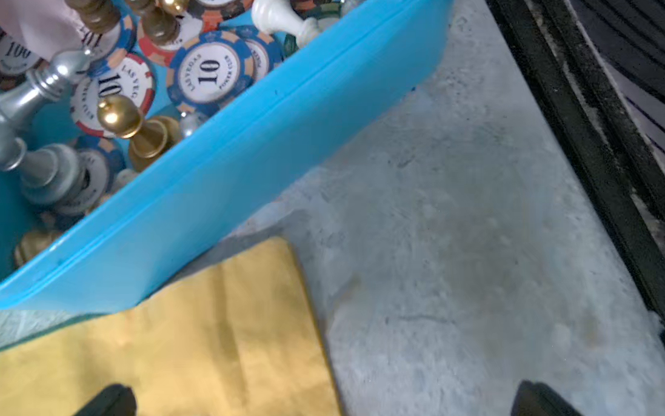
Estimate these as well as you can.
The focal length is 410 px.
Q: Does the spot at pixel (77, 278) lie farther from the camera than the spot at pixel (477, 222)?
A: no
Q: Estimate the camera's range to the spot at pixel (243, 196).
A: Estimated at 0.142 m.
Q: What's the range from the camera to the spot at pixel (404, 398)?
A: I'd say 0.144 m.
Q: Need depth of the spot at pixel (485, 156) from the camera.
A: About 0.160 m.
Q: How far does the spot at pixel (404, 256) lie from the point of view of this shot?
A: 0.154 m.
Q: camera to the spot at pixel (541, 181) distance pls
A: Approximately 0.157 m.
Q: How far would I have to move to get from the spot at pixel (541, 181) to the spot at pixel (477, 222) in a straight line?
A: It's about 0.029 m.
